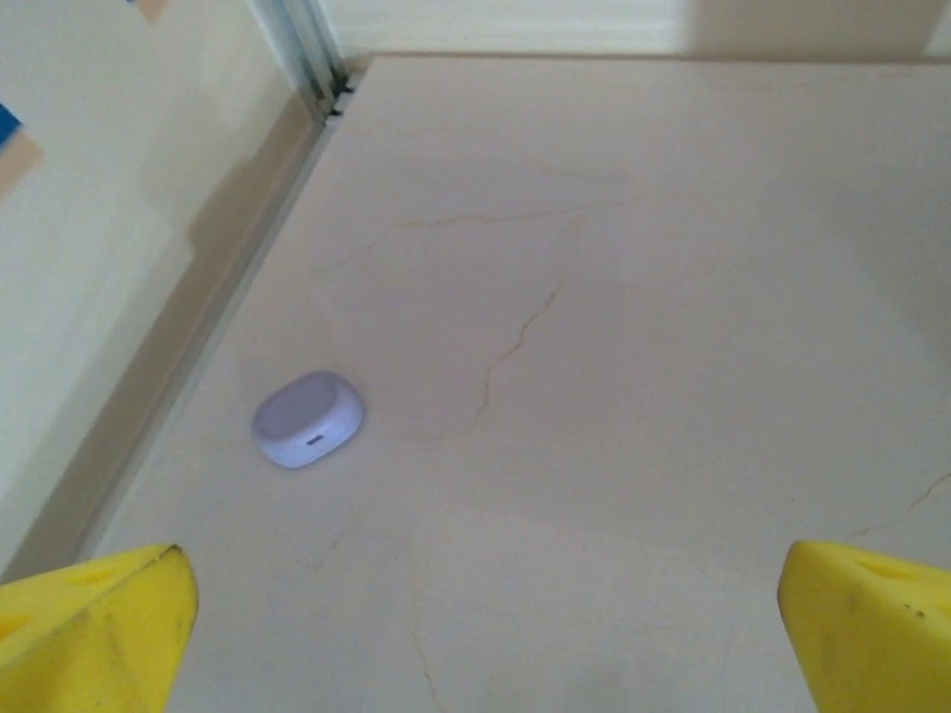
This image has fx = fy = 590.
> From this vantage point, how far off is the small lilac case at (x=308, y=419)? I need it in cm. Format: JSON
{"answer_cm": 31.0}
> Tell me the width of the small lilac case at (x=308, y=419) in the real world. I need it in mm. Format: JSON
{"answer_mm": 58}
